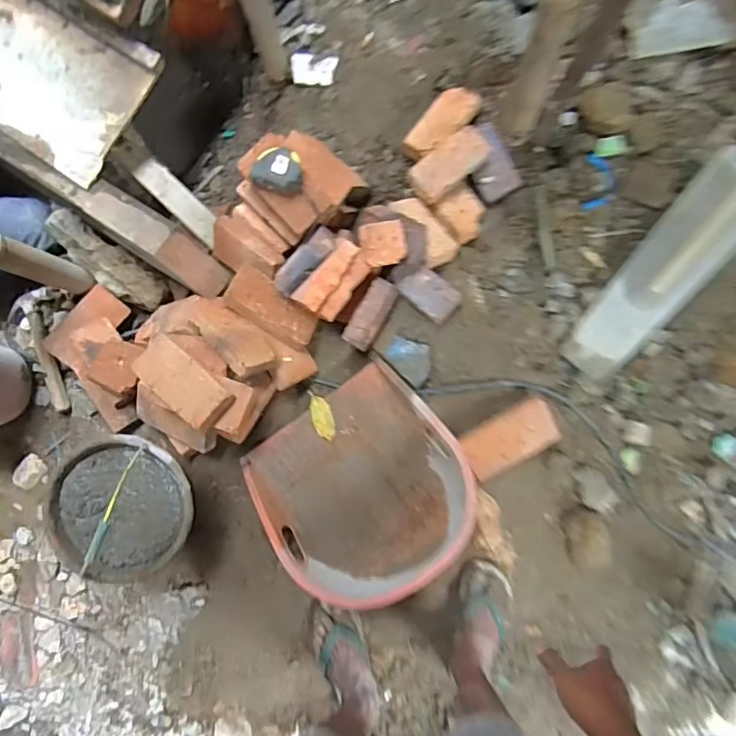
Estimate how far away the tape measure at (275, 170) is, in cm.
103.1
